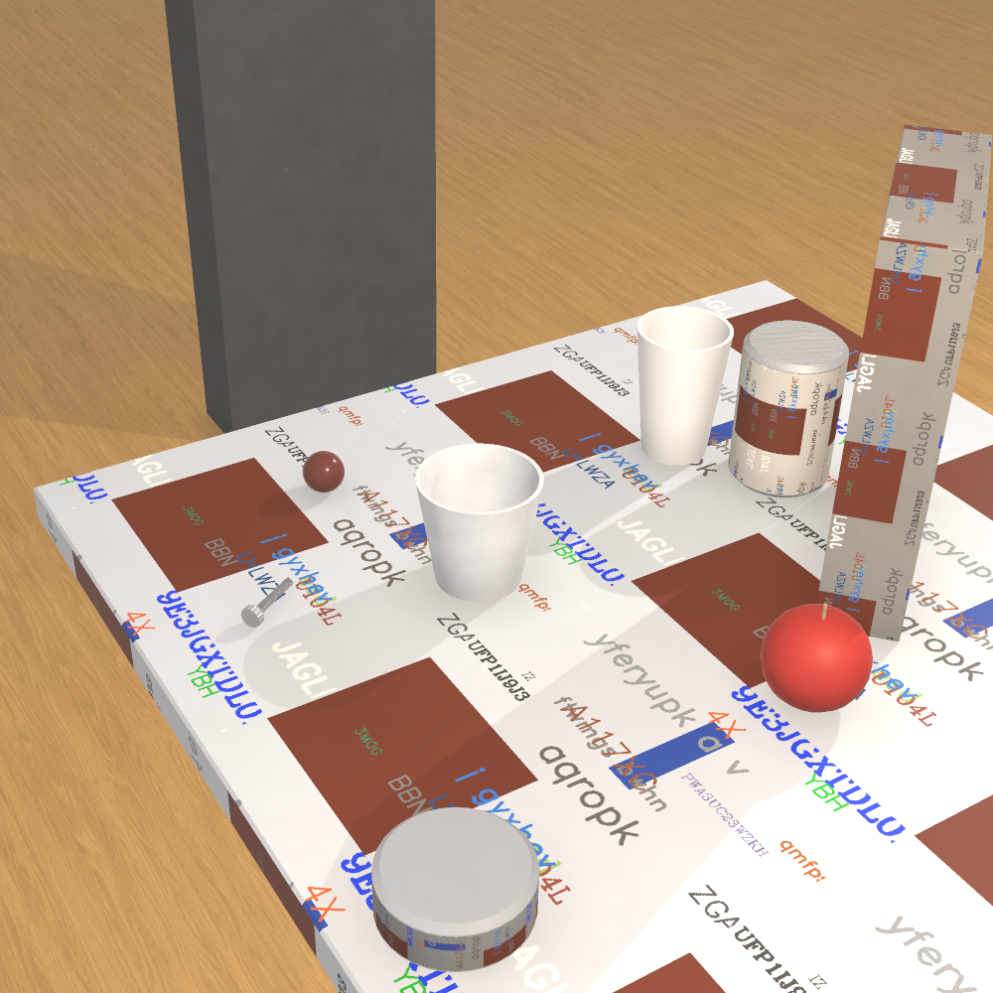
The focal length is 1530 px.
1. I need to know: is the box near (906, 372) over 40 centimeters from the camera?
Yep
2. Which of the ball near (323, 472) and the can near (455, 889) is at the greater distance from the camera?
The ball
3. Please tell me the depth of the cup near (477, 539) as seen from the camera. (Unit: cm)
96.2 centimeters
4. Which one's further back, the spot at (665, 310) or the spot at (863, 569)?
The spot at (665, 310)
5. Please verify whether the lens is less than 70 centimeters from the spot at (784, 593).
Nope
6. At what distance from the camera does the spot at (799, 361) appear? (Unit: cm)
105.2 centimeters
